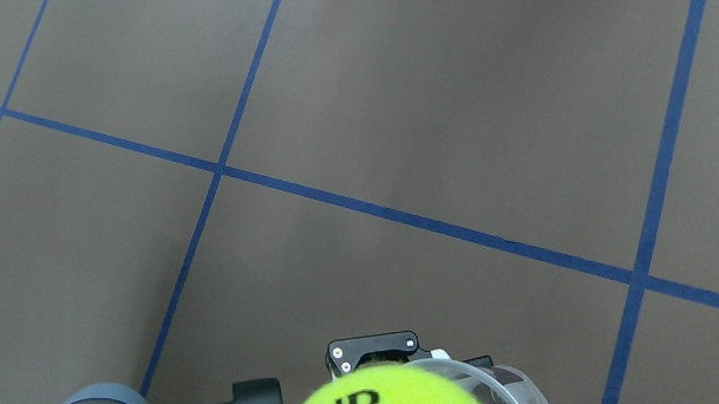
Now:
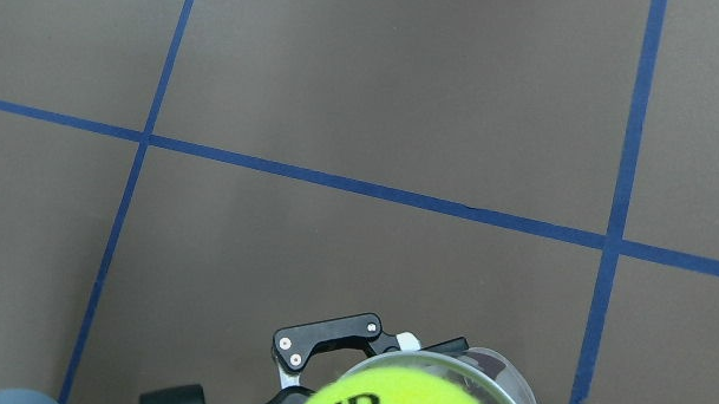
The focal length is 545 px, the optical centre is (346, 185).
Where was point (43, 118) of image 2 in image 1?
[131, 149]
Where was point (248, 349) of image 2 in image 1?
[305, 360]
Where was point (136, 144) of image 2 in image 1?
[211, 174]
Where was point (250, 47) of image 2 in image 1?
[313, 91]
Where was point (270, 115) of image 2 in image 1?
[330, 151]
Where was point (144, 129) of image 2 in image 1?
[219, 161]
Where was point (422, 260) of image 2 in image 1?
[462, 287]
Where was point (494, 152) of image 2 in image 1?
[530, 191]
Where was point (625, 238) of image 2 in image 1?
[651, 274]
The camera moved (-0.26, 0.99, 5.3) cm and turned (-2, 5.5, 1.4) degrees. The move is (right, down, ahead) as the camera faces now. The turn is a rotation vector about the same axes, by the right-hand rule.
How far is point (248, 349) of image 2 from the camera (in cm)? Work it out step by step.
Match in image 1: (305, 360)
Lens distortion: small
Without the rotation = (305, 360) rotated by (2, -5.5, -1.4) degrees = (257, 343)
Disparity in x = 257 - 248 = 9 px, too small to triangulate
Depth: about 43.3 cm
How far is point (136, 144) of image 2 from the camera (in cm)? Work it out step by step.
Match in image 1: (211, 174)
Lens distortion: small
Without the rotation = (211, 174) rotated by (2, -5.5, -1.4) degrees = (153, 158)
Disparity in x = 153 - 136 = 17 px
Pixels from centre = 153 - 346 = -193 px
Depth = (focal length * move right - pixels from centre * move ahead) / disparity = (545 * (-0.26) - (-193) * 5.3) / 17 = (-141.7 - (-1022.9)) / 17 = 881.2 / 17 = 51.8 cm
